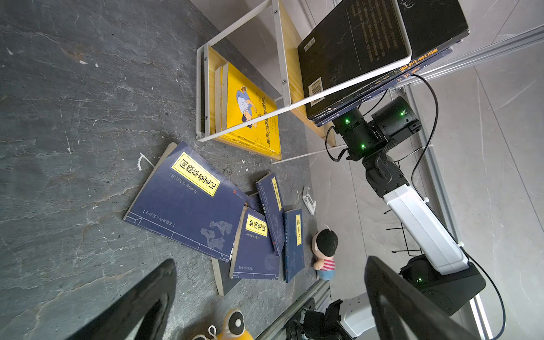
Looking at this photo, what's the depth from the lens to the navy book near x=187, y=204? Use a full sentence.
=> The z-distance from the camera to the navy book near x=187, y=204 is 31.7 centimetres.
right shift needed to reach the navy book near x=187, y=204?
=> nope
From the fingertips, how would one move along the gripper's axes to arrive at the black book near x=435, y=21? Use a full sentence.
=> Relative to the jaws and in their own frame, the black book near x=435, y=21 is 18.8 centimetres right, 12.3 centimetres up and 19.4 centimetres forward.
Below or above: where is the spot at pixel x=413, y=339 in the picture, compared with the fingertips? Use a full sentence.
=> In the picture, the spot at pixel x=413, y=339 is below the fingertips.
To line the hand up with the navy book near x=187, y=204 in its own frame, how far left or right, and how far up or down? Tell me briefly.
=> The gripper should go 13.6 centimetres left and 11.4 centimetres down.
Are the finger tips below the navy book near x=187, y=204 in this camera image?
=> Yep.
